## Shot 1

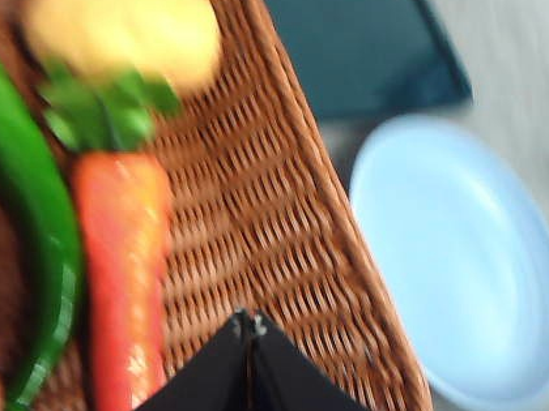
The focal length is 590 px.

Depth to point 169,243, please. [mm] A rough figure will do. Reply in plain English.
That's 293 mm.
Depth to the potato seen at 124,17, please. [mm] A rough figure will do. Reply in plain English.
About 261 mm.
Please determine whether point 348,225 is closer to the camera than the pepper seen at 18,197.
No.
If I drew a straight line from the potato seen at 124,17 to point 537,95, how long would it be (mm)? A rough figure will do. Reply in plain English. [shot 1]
About 460 mm apart.
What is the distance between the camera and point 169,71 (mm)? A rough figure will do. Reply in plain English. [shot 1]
Depth: 282 mm.
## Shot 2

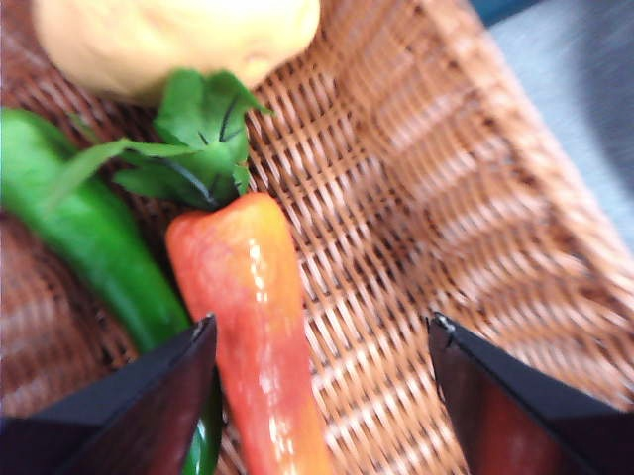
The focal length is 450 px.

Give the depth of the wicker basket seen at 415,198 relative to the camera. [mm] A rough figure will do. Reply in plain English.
It's about 187 mm away.
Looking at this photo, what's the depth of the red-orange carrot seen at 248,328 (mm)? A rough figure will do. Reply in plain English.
About 144 mm.
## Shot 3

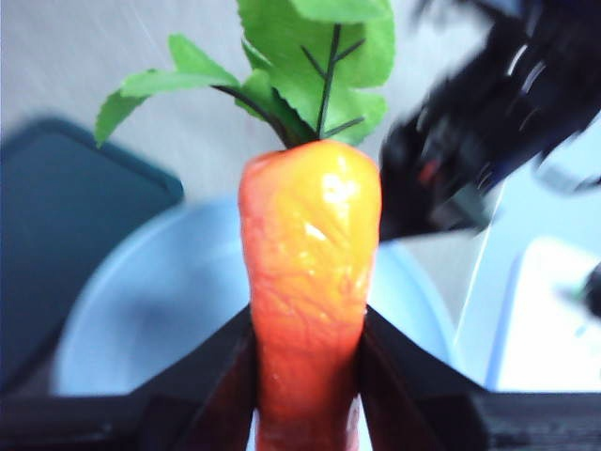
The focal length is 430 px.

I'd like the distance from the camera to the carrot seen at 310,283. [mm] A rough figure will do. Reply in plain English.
Roughly 100 mm from the viewpoint.
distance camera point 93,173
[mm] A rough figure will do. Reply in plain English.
Its depth is about 380 mm.
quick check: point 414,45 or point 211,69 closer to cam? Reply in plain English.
Point 211,69 is closest.
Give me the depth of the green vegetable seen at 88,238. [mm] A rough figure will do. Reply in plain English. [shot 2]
I'd say 149 mm.
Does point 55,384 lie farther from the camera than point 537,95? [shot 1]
No.
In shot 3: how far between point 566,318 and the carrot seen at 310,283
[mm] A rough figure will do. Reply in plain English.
~362 mm
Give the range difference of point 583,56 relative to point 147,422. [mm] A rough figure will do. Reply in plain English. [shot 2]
Point 583,56 is farther by 153 mm.
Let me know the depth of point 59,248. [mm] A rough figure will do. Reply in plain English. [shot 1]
It's roughly 236 mm from the lens.
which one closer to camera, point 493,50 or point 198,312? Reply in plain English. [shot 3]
Should be point 493,50.
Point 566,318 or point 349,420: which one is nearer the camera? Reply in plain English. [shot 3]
The nearer one is point 349,420.
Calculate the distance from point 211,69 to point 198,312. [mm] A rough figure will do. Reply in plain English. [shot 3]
It comes to 234 mm.
